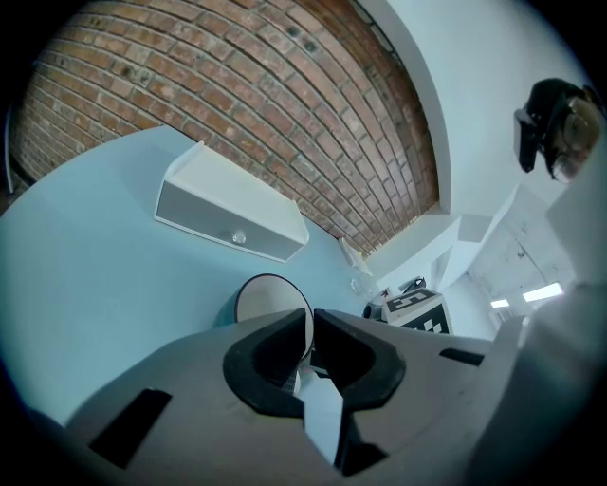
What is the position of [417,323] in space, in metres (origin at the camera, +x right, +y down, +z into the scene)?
(0.095, 0.070, 0.093)

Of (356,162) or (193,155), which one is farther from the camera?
(356,162)

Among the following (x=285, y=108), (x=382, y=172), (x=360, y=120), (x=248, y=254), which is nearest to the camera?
(x=248, y=254)

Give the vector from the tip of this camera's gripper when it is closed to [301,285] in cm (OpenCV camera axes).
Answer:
(-1.7, 3.9, 18.6)

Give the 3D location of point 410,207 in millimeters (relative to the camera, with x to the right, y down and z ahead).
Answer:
(624, -204, 732)

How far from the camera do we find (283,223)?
24.7cm

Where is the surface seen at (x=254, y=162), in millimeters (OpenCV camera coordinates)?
(-166, -259, 421)

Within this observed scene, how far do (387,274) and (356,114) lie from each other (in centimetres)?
87.1

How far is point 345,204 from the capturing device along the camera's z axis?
2.047 ft

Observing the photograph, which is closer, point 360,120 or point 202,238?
point 202,238

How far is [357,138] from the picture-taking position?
0.427m

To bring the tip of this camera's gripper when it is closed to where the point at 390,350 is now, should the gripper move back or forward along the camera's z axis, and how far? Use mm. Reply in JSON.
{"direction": "back", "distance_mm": 62}

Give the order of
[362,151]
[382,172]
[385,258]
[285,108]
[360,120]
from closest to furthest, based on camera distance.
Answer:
1. [285,108]
2. [360,120]
3. [362,151]
4. [382,172]
5. [385,258]

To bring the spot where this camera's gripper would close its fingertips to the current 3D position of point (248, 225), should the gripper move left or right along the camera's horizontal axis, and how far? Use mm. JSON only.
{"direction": "left", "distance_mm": 92}

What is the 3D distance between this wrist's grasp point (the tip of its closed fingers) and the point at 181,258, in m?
0.171

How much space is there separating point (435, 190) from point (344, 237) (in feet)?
2.180

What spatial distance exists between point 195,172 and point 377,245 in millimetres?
1003

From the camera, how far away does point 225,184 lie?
18.6cm

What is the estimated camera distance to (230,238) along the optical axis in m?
0.207

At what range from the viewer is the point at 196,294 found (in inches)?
5.46

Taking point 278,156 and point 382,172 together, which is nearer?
point 278,156

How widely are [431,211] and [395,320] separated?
1.055 metres

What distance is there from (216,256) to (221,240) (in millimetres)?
27

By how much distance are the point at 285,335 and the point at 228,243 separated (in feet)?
0.600

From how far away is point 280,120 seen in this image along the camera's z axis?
348mm

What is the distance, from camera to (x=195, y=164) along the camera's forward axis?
156mm

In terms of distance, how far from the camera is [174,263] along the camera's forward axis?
136mm
